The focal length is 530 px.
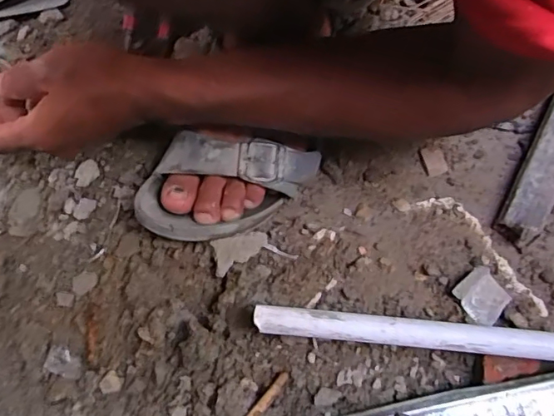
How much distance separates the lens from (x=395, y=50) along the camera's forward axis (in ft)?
1.059

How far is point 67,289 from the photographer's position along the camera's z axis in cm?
41.7

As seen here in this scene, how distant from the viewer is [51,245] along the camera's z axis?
1.397 feet

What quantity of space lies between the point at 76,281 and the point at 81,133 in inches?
5.05

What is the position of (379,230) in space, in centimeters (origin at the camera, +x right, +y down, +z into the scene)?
(8.2, 1.7, 42.5)

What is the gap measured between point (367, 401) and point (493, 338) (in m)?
0.092

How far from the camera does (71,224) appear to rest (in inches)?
16.39

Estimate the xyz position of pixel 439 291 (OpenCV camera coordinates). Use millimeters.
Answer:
(121, 62, 399)

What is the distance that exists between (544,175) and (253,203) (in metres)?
0.229

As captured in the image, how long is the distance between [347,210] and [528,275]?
0.480ft

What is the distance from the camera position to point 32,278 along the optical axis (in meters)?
0.431

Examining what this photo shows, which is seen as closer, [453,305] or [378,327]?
[378,327]

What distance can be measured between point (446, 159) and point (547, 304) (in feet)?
0.443

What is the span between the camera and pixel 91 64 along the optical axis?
33.6 cm

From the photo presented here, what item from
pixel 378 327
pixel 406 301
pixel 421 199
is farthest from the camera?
pixel 421 199

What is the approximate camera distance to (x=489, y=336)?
0.331 meters

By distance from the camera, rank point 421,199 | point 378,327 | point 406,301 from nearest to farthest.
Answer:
1. point 378,327
2. point 406,301
3. point 421,199

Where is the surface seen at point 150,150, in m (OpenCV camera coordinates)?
(-0.106, -0.049, 0.439)

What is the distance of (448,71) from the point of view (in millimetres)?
296

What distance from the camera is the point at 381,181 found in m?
0.442

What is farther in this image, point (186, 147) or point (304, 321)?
point (186, 147)

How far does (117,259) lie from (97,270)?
0.019 m

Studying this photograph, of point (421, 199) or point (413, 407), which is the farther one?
point (421, 199)
